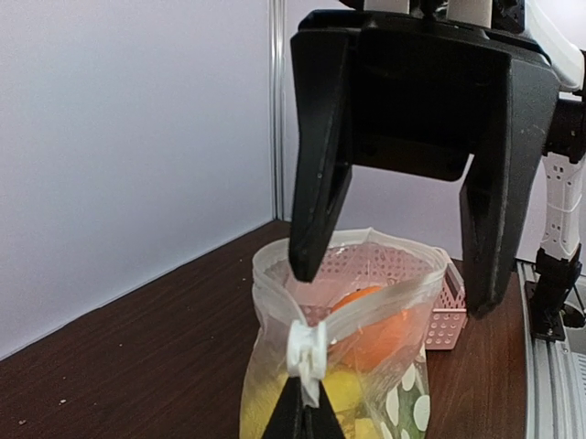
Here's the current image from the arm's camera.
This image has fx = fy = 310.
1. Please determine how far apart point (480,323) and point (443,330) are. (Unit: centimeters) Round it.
roughly 13 centimeters
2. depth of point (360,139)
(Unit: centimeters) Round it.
roughly 13 centimeters
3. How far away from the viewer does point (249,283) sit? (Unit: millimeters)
roughly 601 millimeters
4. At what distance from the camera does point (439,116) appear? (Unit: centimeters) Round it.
roughly 11 centimeters
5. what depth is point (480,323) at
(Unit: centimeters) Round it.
roughly 46 centimeters
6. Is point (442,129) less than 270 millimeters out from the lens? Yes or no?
yes
